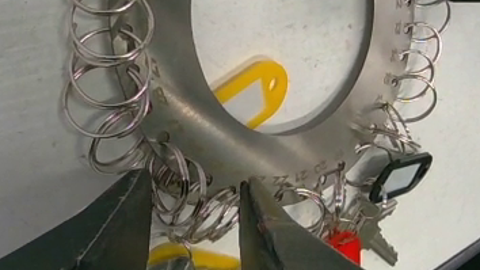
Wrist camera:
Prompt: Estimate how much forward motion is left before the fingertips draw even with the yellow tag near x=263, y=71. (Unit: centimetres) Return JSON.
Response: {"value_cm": 5.0}

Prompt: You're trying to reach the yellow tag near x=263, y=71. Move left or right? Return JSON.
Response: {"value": "right"}

